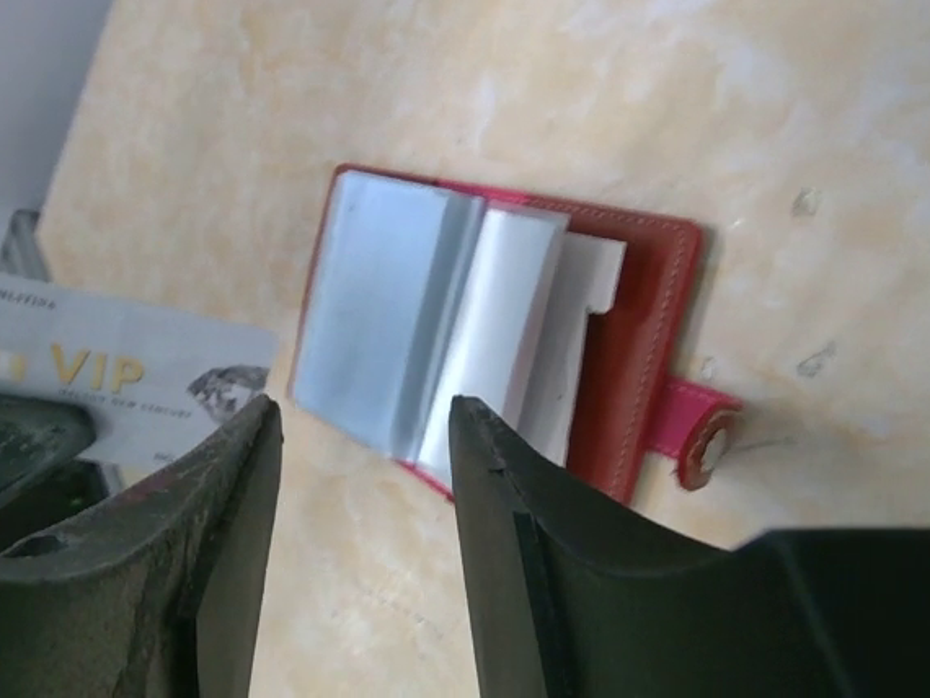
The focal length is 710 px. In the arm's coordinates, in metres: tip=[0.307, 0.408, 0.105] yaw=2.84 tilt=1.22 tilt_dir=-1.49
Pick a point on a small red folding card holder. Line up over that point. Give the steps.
Small red folding card holder: pixel (643, 411)
Where the gripper would land: (553, 419)
Error right in the picture: about 0.023 m
Error up in the picture: about 0.002 m
Picture right, in the arm's axes = (cos(yaw), sin(yaw)) = (cos(2.84), sin(2.84)) = (-0.955, 0.297)
Picture up, in the arm's axes = (-sin(yaw), cos(yaw)) = (-0.297, -0.955)
Move = error right * picture right + error up * picture up = 0.023 * (-0.955, 0.297) + 0.002 * (-0.297, -0.955) = (-0.023, 0.005) m
Target = tip + move = (0.307, 0.408) + (-0.023, 0.005) = (0.284, 0.413) m
Length of the move = sqrt((-0.023)^2 + 0.005^2) = 0.024 m
Lined up already (within 0.02 m)? 0.024 >= 0.02, so no
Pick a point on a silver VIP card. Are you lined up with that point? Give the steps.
Silver VIP card: pixel (163, 367)
Where the gripper would land: (553, 419)
Error right in the picture: about -0.084 m
Error up in the picture: about 0.016 m
Picture right, in the arm's axes = (cos(yaw), sin(yaw)) = (cos(2.84), sin(2.84)) = (-0.955, 0.297)
Picture up, in the arm's axes = (-sin(yaw), cos(yaw)) = (-0.297, -0.955)
Move = error right * picture right + error up * picture up = -0.084 * (-0.955, 0.297) + 0.016 * (-0.297, -0.955) = (0.075, -0.040) m
Target = tip + move = (0.307, 0.408) + (0.075, -0.040) = (0.382, 0.368) m
Length of the move = sqrt(0.075^2 + (-0.040)^2) = 0.085 m
Lined up (within 0.02 m)? 0.085 >= 0.02, so no
